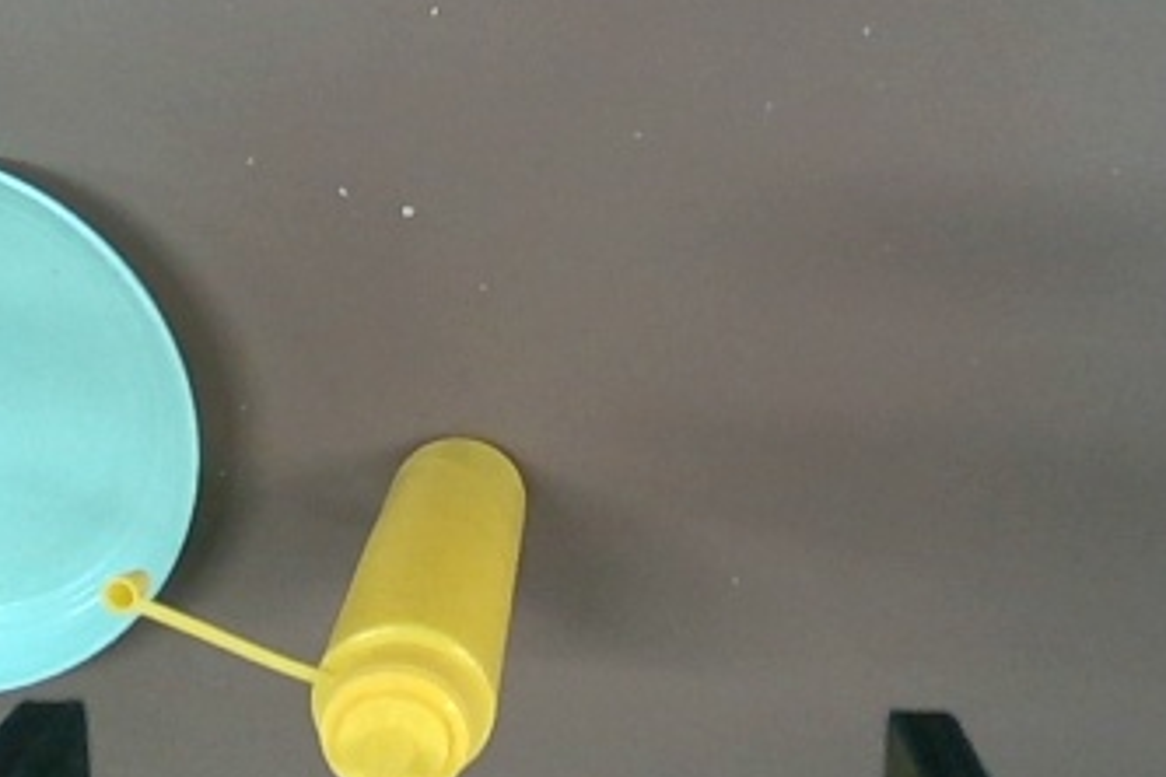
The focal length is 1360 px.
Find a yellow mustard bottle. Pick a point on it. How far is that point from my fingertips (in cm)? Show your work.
Where the fingertips would meet: pixel (500, 740), depth: about 16.4 cm
Yellow mustard bottle: pixel (407, 687), depth: about 34.0 cm
Forward = object depth - fingertip depth = 34.0 - 16.4 = 17.6 cm
Right of the fingertips: about -3.5 cm
Down from the fingertips: about 5.1 cm
Total distance = sqrt(forward^2 + right^2 + down^2) = sqrt(17.6^2 + (-3.5)^2 + 5.1^2) = 18.7 cm
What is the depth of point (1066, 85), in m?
0.445
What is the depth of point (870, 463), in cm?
47.5
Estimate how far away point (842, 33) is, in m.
0.443
